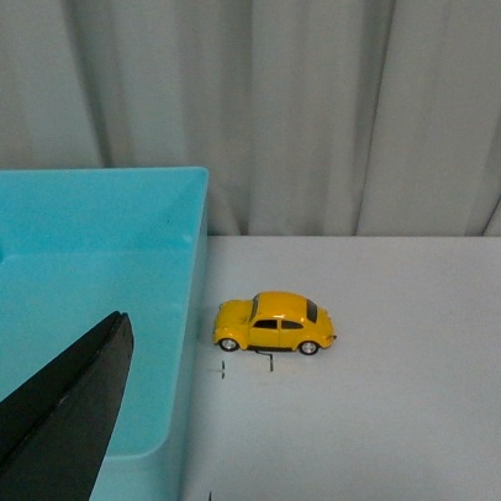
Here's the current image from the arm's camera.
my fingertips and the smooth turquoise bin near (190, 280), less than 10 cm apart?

No

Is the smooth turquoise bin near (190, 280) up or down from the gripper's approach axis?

Down

